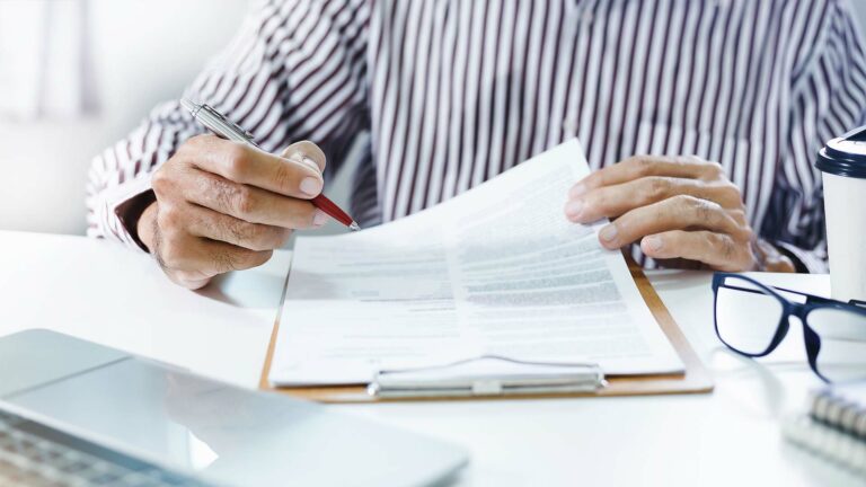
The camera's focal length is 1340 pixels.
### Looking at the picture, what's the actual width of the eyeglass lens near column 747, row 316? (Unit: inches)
That'd be about 1.8 inches.

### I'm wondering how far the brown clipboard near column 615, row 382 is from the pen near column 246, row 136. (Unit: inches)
10.9 inches or so.

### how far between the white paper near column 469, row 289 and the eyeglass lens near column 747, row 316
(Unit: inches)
That's roughly 6.2 inches.

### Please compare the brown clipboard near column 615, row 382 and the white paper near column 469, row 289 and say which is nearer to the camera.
The brown clipboard is closer to the camera.

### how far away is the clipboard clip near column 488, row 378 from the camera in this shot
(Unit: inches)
I'd say 25.3 inches.

